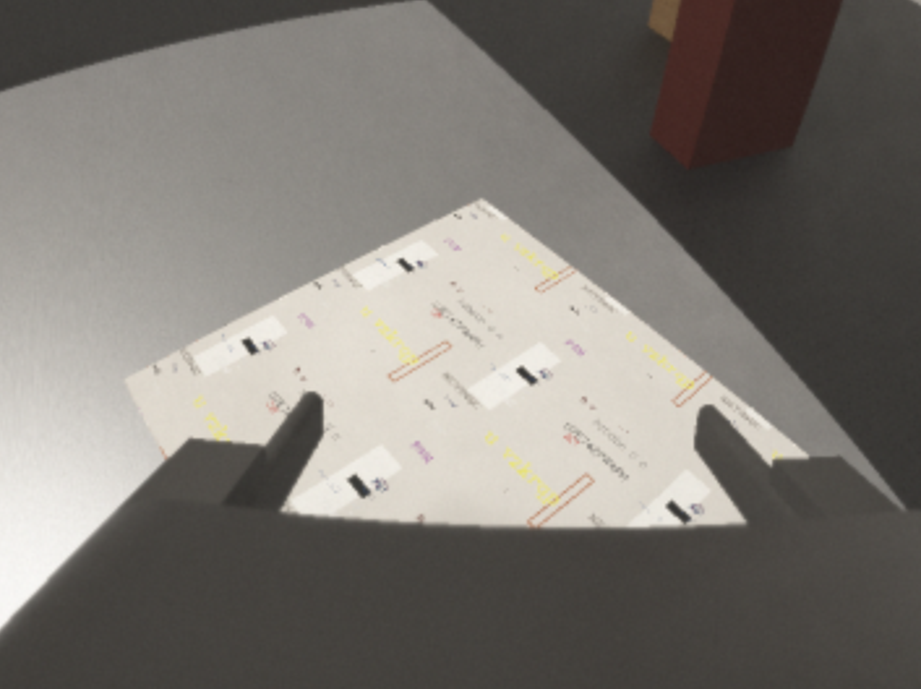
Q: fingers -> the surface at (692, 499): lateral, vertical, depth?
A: right 6.2 cm, then down 4.2 cm, then forward 3.6 cm
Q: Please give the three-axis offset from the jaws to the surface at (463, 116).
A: left 2.3 cm, then up 10.6 cm, then forward 40.1 cm
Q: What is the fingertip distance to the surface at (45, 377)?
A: about 30.4 cm
